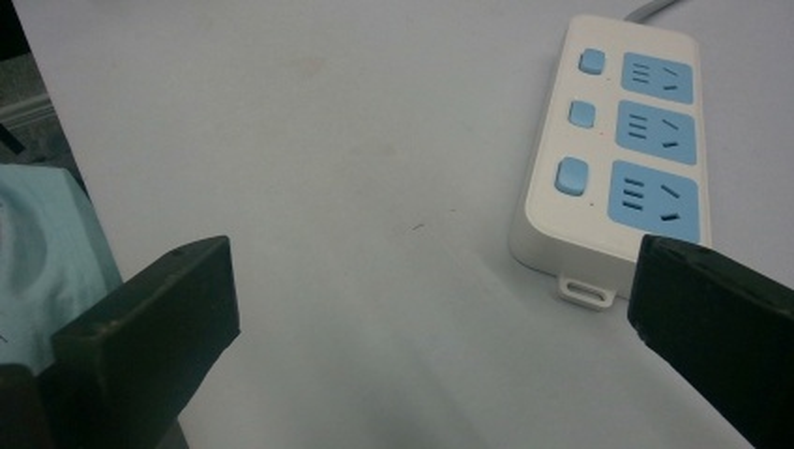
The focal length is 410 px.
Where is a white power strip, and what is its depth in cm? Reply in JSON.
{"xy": [617, 186], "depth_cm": 16.8}
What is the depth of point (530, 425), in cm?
14.6
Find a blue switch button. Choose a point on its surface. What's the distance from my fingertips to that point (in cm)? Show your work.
Where the fingertips would meet: at (428, 247), depth ≈ 11.2 cm
Blue switch button: at (572, 171), depth ≈ 17.0 cm
Forward = object depth - fingertip depth = 17.0 - 11.2 = 5.8 cm
Right of the fingertips ≈ 6.5 cm
Down from the fingertips ≈ -2.9 cm
Distance = sqrt(forward^2 + right^2 + down^2) = sqrt(5.8^2 + 6.5^2 + (-2.9)^2) = 9.2 cm
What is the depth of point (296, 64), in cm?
25.9
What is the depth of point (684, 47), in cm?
22.2
